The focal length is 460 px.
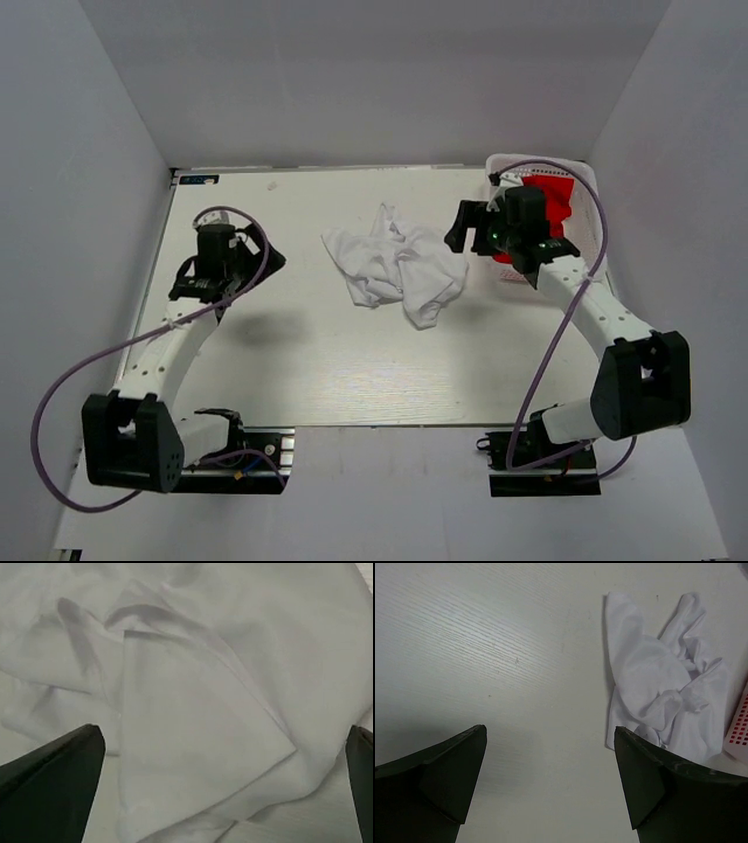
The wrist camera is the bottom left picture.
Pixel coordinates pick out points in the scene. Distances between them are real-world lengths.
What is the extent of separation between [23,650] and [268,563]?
0.628 ft

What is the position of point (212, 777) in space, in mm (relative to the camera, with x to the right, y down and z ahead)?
(17, 47, 292)

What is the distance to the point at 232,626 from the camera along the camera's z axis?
0.960ft

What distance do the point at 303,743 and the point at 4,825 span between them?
0.683ft

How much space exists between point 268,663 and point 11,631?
22.7 centimetres

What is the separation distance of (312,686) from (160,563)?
5.54 inches

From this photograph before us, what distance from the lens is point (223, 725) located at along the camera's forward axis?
0.294 metres

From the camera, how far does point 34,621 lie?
1.174ft

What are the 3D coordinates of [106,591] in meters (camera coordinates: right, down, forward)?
(-0.059, -0.084, 0.347)

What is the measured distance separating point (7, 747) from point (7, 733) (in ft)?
0.038

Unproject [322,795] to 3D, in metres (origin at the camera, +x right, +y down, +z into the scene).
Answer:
(0.089, 0.061, 0.291)

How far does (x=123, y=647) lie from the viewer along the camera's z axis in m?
0.317

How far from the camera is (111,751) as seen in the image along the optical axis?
34.9cm

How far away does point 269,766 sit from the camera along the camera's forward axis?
27.9cm

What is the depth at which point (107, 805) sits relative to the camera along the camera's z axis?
0.361m

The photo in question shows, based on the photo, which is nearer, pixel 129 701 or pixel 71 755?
pixel 71 755

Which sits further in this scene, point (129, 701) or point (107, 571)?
point (107, 571)

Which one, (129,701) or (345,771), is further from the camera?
(129,701)

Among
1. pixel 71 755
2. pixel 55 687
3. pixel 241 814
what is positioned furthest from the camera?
pixel 55 687

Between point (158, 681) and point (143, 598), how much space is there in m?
0.055

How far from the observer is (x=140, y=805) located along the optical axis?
0.311m

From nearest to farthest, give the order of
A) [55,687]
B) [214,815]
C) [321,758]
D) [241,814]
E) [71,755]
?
[71,755] → [321,758] → [241,814] → [214,815] → [55,687]

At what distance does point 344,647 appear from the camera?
26.9cm
